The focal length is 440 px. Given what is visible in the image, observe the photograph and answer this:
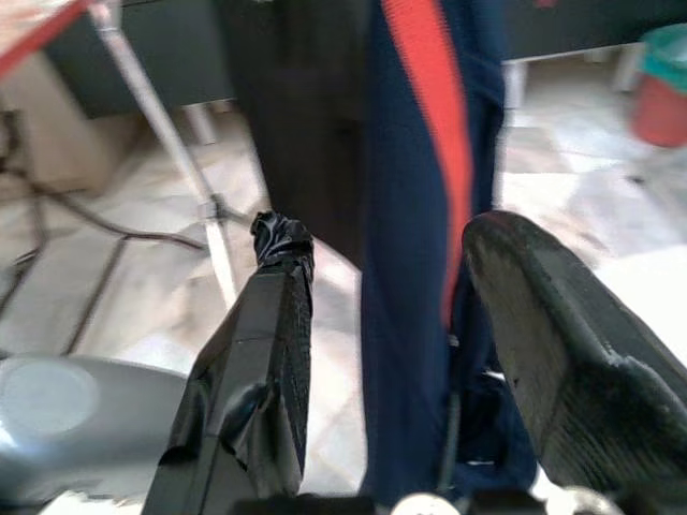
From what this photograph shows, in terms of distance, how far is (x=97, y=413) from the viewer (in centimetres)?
29.8

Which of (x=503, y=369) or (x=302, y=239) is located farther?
(x=302, y=239)

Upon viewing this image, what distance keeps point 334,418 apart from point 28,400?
2.270 feet

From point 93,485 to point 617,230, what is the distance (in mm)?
1162

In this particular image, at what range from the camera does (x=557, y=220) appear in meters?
1.111

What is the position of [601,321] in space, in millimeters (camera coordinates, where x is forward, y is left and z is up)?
(60, -36, -9)

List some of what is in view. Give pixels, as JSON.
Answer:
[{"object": "hanging cloth", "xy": [413, 215]}]

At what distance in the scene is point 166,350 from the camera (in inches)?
40.95

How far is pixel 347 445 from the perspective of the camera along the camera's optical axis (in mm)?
860

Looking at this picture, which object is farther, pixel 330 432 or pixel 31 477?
pixel 330 432

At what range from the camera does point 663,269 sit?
985mm

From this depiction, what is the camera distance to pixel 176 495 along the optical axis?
64 mm

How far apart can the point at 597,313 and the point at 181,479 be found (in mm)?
65

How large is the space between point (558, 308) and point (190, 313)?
3.704 feet

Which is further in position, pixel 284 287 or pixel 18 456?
pixel 18 456

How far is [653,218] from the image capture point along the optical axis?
107.6 centimetres

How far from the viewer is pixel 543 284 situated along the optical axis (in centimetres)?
6.8

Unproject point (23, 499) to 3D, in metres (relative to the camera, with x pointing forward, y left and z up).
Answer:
(0.273, 0.200, -0.154)
